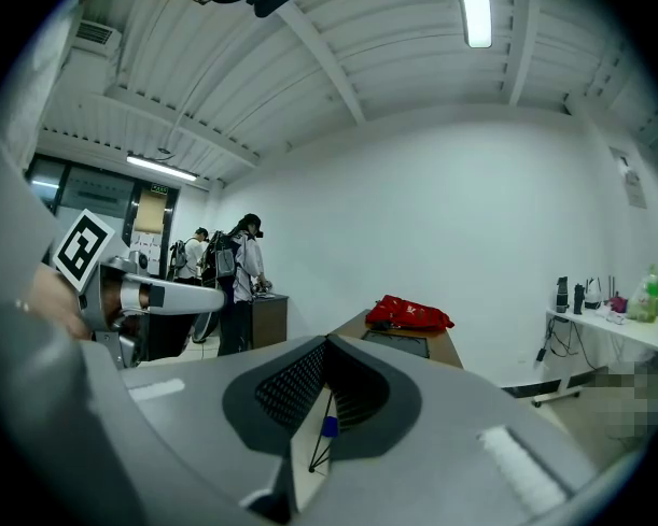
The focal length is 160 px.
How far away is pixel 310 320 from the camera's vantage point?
1.651m

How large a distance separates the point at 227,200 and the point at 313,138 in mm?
2114

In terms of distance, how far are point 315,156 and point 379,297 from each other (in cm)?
176.9

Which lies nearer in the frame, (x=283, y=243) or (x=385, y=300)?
(x=385, y=300)

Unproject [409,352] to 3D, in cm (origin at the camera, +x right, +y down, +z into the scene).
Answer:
(26.0, 29.0, 45.9)

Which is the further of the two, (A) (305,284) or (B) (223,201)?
(B) (223,201)

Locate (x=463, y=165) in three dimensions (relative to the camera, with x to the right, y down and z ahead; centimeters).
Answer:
(113.8, -82.4, 101.0)

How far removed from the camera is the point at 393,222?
51.41 inches

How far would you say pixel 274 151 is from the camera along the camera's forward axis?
221.3 cm

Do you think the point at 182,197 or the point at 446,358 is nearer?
the point at 446,358

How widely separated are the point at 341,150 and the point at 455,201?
127.8cm

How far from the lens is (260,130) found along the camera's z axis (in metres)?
1.789

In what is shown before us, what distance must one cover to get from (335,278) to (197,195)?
149.25 inches

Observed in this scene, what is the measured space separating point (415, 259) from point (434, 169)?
2.663 ft

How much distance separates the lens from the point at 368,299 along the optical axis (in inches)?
53.99

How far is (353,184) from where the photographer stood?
4.930ft

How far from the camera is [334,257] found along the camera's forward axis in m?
1.566

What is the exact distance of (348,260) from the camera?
1.493m

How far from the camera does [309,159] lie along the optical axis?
1.822m

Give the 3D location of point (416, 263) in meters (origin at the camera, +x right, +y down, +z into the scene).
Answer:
(0.692, 0.002, 1.203)

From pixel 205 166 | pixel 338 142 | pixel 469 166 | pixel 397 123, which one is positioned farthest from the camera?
pixel 205 166

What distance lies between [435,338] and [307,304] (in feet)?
4.118

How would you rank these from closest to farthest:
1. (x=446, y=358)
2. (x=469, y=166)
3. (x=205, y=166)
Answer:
(x=446, y=358) → (x=469, y=166) → (x=205, y=166)
